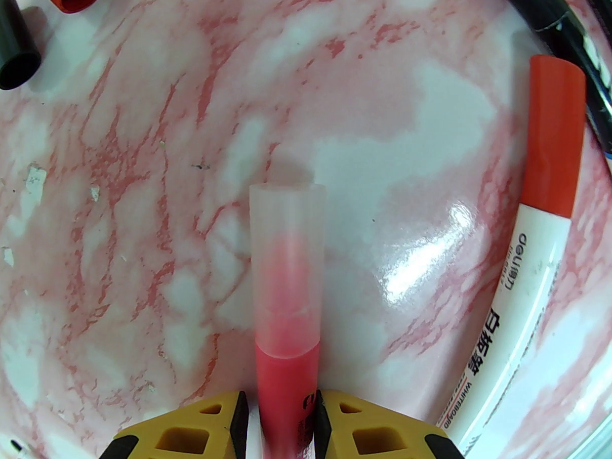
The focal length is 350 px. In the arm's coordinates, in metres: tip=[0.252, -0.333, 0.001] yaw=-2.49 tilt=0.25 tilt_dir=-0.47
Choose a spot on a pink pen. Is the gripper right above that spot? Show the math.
Pink pen: pixel (289, 367)
Where the gripper would land: (260, 391)
Gap right in the picture ≈ 0.008 m
Gap up in the picture ≈ 0.020 m
Picture right, in the arm's axes = (cos(yaw), sin(yaw)) = (cos(-2.49), sin(-2.49)) = (-0.795, -0.606)
Picture up, in the arm's axes = (-sin(yaw), cos(yaw)) = (0.606, -0.795)
Move = gap right × picture right + gap up × picture up = 0.008 × (-0.795, -0.606) + 0.020 × (0.606, -0.795) = (0.006, -0.021) m
New position = tip + move = (0.252, -0.333) + (0.006, -0.021) = (0.258, -0.354) m
Distance to move = √(0.006² + (-0.021)²) = 0.022 m
Lined up (within 0.02 m)? 0.022 ≥ 0.02, so no
